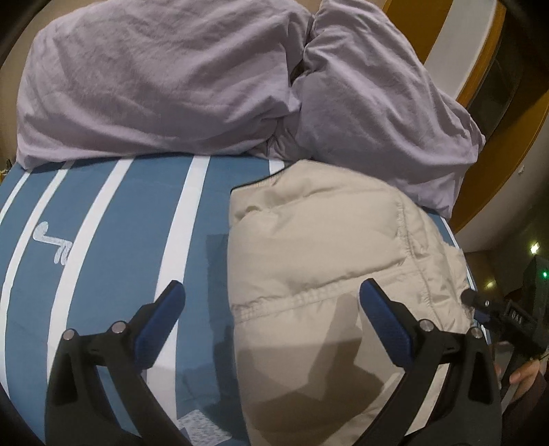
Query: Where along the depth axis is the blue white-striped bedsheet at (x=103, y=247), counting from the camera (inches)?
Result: 7.4 in
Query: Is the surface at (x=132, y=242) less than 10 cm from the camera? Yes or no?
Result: no
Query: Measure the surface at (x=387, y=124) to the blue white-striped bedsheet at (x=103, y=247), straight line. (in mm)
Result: 453 mm
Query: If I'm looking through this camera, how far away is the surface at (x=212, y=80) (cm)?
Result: 24.2 cm
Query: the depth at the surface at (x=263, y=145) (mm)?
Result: 361 mm
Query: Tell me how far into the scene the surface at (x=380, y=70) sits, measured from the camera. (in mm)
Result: 249 mm
